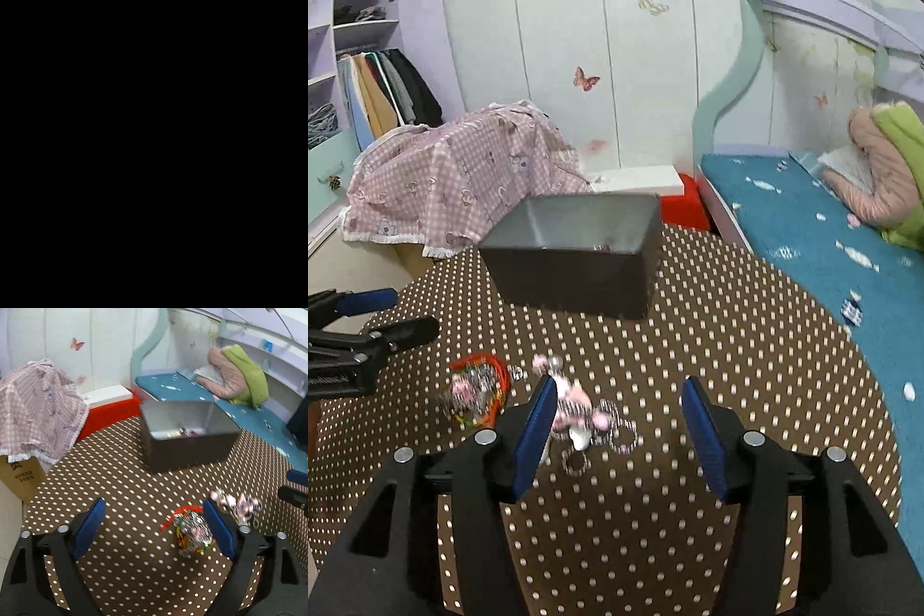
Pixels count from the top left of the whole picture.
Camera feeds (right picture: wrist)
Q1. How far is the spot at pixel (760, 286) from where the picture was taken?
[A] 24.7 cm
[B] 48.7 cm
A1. A

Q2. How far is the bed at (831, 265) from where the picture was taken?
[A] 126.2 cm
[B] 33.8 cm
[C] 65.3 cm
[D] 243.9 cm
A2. C

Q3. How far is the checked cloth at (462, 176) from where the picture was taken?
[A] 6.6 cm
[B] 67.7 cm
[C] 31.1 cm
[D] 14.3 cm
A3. B

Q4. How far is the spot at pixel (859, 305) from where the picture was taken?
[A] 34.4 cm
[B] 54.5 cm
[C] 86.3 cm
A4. B

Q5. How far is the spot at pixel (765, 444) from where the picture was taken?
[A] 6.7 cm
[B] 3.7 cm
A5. A

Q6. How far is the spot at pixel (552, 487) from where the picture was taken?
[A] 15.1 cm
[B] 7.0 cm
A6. A

